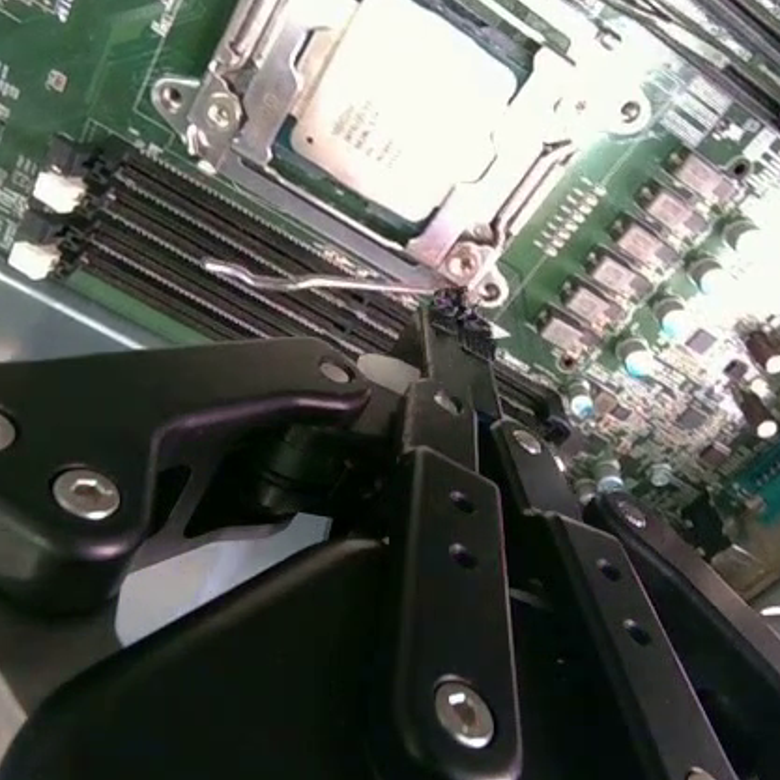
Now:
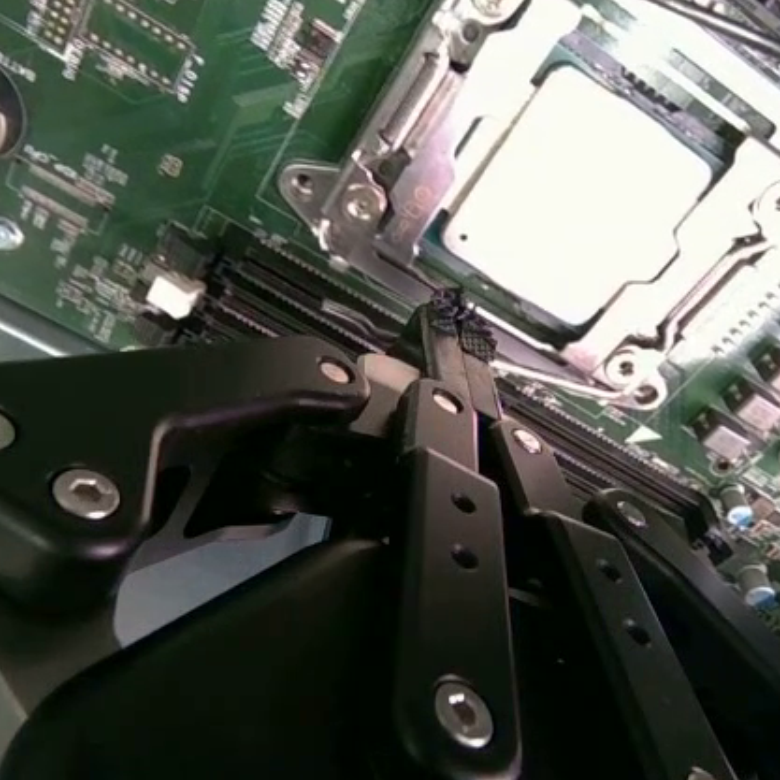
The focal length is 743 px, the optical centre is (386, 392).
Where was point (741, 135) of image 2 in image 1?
[538, 46]
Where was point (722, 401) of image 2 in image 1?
[558, 297]
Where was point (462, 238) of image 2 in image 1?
[309, 141]
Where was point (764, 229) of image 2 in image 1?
[570, 133]
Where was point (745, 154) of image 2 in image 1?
[542, 62]
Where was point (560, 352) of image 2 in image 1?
[406, 249]
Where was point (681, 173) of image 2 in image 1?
[491, 81]
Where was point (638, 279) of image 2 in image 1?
[465, 180]
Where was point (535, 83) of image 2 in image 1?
out of view
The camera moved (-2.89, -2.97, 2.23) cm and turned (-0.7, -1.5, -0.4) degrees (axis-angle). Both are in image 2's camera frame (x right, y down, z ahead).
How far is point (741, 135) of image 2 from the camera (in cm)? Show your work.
Same point in image 1: (538, 46)
Lens distortion: small
With the camera's turn undone = (538, 46) rotated by (0.7, 1.5, 0.4) degrees = (562, 34)
Disparity in x = 562 − 741 = -179 px
Pixels from centre = 562 − 386 = 176 px
Depth = (focal length × move right − pixels from centre × move ahead) ÷ disparity = (743 × (-2.89) − 176 × 2.23) ÷ (-179) = (-2147.27 − 392.48) ÷ (-179) = -2539.75 ÷ (-179) = 14.2 cm
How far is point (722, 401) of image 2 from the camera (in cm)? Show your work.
Same point in image 1: (558, 297)
Lens distortion: small
With the camera's turn undone = (558, 297) rotated by (0.7, 1.5, 0.4) degrees = (580, 288)
Disparity in x = 580 − 722 = -142 px
Pixels from centre = 580 − 386 = 194 px
Depth = (focal length × move right − pixels from centre × move ahead) ÷ disparity = (743 × (-2.89) − 194 × 2.23) ÷ (-142) = (-2147.27 − 432.62) ÷ (-142) = -2579.89 ÷ (-142) = 18.2 cm
